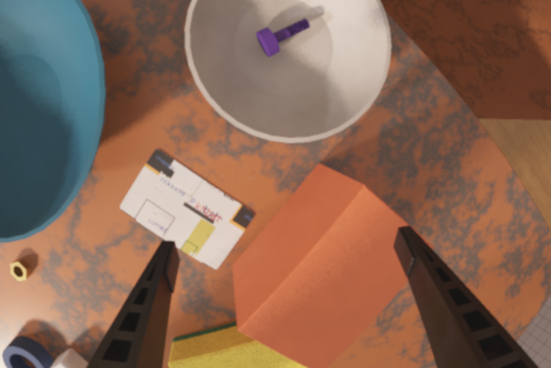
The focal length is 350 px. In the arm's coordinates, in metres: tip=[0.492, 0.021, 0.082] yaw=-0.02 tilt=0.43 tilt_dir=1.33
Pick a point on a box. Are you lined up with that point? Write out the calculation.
Box: at (319, 270)
Spot straight below the gripper: (259, 189)
Error right in the picture ≈ 0.021 m
Error up in the picture ≈ -0.026 m
Picture right, in the arm's axes = (cos(yaw), sin(yaw)) = (cos(-0.02), sin(-0.02)) = (1.000, -0.020)
Picture up, in the arm's axes = (-sin(yaw), cos(yaw)) = (0.020, 1.000)
Move = error right × picture right + error up × picture up = 0.021 × (1.000, -0.020) + (-0.026) × (0.020, 1.000) = (0.020, -0.026) m
Goal = tip + move = (0.492, 0.021) + (0.020, -0.026) = (0.512, -0.005) m
Distance to move = √(0.020² + (-0.026)²) = 0.033 m
Lined up (within 0.02 m)? 0.033 ≥ 0.02, so no
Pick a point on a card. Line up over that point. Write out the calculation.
Card: at (186, 209)
Spot straight below the gripper: (259, 189)
Error right in the picture ≈ -0.054 m
Error up in the picture ≈ -0.012 m
Picture right, in the arm's axes = (cos(yaw), sin(yaw)) = (cos(-0.02), sin(-0.02)) = (1.000, -0.020)
Picture up, in the arm's axes = (-sin(yaw), cos(yaw)) = (0.020, 1.000)
Move = error right × picture right + error up × picture up = -0.054 × (1.000, -0.020) + (-0.012) × (0.020, 1.000) = (-0.054, -0.011) m
Goal = tip + move = (0.492, 0.021) + (-0.054, -0.011) = (0.438, 0.010) m
Distance to move = √((-0.054)² + (-0.011)²) = 0.055 m
Lined up before the move (within 0.02 m)? 0.055 ≥ 0.02, so no
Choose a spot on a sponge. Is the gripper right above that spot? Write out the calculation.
Sponge: at (226, 352)
Spot straight below the gripper: (259, 189)
Error right in the picture ≈ -0.033 m
Error up in the picture ≈ -0.113 m
Picture right, in the arm's axes = (cos(yaw), sin(yaw)) = (cos(-0.02), sin(-0.02)) = (1.000, -0.020)
Picture up, in the arm's axes = (-sin(yaw), cos(yaw)) = (0.020, 1.000)
Move = error right × picture right + error up × picture up = -0.033 × (1.000, -0.020) + (-0.113) × (0.020, 1.000) = (-0.035, -0.112) m
Goal = tip + move = (0.492, 0.021) + (-0.035, -0.112) = (0.457, -0.091) m
Distance to move = √((-0.035)² + (-0.112)²) = 0.117 m
Lined up (within 0.02 m)? 0.117 ≥ 0.02, so no
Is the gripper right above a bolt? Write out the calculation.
Bolt: at (273, 39)
Spot straight below the gripper: (259, 189)
Error right in the picture ≈ 0.011 m
Error up in the picture ≈ 0.101 m
Picture right, in the arm's axes = (cos(yaw), sin(yaw)) = (cos(-0.02), sin(-0.02)) = (1.000, -0.020)
Picture up, in the arm's axes = (-sin(yaw), cos(yaw)) = (0.020, 1.000)
Move = error right × picture right + error up × picture up = 0.011 × (1.000, -0.020) + 0.101 × (0.020, 1.000) = (0.013, 0.101) m
Goal = tip + move = (0.492, 0.021) + (0.013, 0.101) = (0.505, 0.122) m
Distance to move = √(0.013² + 0.101²) = 0.102 m
Lined up (within 0.02 m)? 0.102 ≥ 0.02, so no
